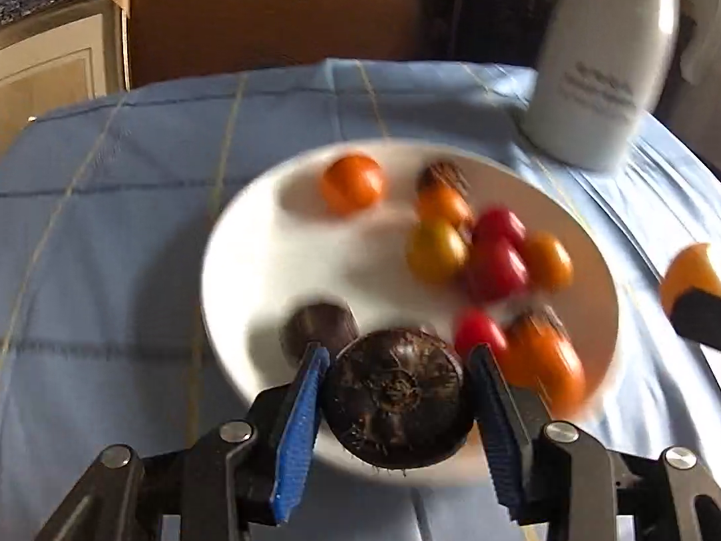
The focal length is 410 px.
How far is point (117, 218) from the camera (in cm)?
27.3
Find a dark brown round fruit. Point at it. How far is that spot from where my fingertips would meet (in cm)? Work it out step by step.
Where the fingertips would meet: at (396, 361), depth: about 13.1 cm
Dark brown round fruit: at (395, 404), depth: about 10.2 cm
Forward = object depth - fingertip depth = 10.2 - 13.1 = -2.9 cm
Right of the fingertips: about 0.0 cm
Down from the fingertips: about 0.4 cm
Distance = sqrt(forward^2 + right^2 + down^2) = sqrt((-2.9)^2 + 0.0^2 + 0.4^2) = 2.9 cm
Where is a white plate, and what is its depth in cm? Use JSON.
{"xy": [263, 242], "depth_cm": 25.5}
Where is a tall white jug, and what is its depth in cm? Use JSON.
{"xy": [602, 48], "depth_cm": 32.6}
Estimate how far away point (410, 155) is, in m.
0.323
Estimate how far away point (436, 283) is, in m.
0.252
